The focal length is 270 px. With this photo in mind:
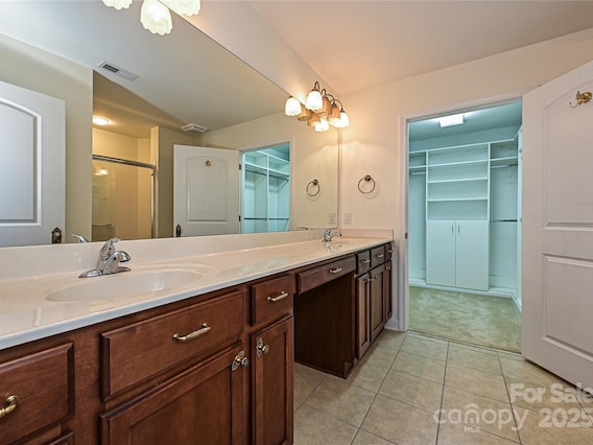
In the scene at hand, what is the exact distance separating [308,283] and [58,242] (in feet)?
3.11

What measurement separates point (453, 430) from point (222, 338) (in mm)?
1271

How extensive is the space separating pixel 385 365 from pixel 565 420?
87 centimetres

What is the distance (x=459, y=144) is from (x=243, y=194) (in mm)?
3779

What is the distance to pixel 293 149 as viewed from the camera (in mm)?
2140

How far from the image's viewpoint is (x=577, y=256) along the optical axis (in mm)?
1666

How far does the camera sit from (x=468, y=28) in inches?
74.5

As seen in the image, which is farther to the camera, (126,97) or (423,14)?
(423,14)

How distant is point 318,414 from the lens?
1.39 meters

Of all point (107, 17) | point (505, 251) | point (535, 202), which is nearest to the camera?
point (107, 17)

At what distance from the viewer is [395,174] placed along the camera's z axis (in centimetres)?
248

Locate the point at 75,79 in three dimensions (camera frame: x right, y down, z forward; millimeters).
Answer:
(-807, -519, 937)

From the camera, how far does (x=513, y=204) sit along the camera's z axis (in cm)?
382

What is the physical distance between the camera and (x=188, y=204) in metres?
1.33

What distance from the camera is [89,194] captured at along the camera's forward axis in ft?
3.19

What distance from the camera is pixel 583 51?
1.92 m

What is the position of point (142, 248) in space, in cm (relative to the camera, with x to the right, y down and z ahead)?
(-66, 11, 111)

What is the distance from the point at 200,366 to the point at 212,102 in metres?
1.32

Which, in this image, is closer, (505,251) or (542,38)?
(542,38)

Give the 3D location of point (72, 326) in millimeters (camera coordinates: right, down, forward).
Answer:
(-404, 187, 462)

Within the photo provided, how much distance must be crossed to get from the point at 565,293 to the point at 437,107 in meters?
1.61

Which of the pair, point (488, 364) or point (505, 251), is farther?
point (505, 251)

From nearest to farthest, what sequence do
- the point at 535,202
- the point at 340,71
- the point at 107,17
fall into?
the point at 107,17 < the point at 535,202 < the point at 340,71
